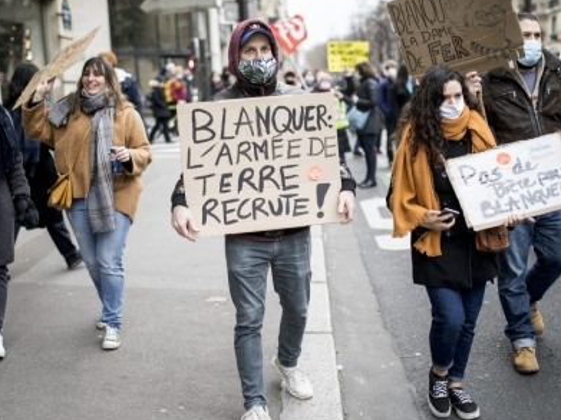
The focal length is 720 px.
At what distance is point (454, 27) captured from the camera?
4375mm

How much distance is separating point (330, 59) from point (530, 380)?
15.7 metres

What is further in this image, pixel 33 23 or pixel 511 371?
pixel 33 23

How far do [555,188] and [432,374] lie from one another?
45.3 inches

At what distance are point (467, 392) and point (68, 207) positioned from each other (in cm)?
267

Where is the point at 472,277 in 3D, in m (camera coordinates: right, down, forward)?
(0.95, 0.33, 3.56)

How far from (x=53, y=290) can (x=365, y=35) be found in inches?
2209

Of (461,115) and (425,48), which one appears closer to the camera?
(461,115)

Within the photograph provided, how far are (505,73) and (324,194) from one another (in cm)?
155

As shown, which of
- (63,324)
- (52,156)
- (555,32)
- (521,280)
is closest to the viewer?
(521,280)

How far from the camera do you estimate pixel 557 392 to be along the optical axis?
4021 mm

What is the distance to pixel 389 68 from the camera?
54.5 feet

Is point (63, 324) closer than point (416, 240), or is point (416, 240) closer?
point (416, 240)

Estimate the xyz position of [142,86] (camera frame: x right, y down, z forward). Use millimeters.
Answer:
(-5863, -5249, 30924)

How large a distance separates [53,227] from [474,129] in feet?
13.5

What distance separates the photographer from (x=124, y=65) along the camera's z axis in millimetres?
30847

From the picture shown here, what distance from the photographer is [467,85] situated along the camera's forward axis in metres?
3.69

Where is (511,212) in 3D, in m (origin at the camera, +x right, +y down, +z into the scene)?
(1.12, 0.01, 3.52)

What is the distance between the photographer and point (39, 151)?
6218 mm

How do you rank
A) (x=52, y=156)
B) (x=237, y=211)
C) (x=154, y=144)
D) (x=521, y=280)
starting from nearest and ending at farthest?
(x=237, y=211)
(x=521, y=280)
(x=52, y=156)
(x=154, y=144)

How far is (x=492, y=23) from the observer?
4.24 metres

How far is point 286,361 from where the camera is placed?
154 inches

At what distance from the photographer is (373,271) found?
691 cm
